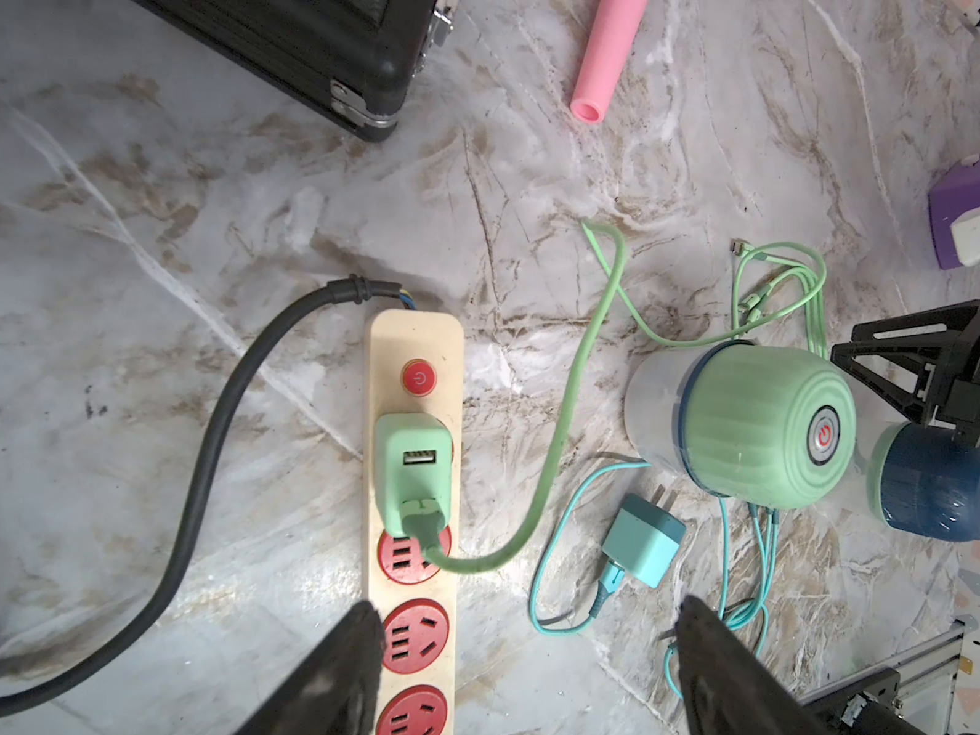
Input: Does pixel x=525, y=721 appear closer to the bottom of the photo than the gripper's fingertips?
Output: Yes
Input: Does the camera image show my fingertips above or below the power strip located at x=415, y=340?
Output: Below
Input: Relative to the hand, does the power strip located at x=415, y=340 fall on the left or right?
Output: Left
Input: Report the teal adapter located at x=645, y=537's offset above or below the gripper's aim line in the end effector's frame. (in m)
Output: 0.12 m down
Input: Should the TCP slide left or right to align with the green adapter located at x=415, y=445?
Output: Left
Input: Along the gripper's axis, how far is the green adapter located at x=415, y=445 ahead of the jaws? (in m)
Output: ~0.07 m
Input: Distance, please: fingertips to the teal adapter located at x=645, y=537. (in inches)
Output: ~8 in
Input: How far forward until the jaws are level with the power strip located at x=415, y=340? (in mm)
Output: ~129 mm
